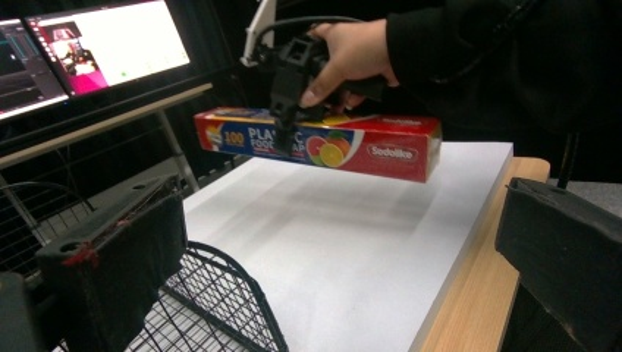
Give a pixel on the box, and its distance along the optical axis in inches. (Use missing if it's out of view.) column 367, row 144, 13.0 inches
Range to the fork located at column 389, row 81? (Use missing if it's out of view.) missing
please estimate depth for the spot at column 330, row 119 14.5 inches
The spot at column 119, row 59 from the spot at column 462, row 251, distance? 71.8 inches
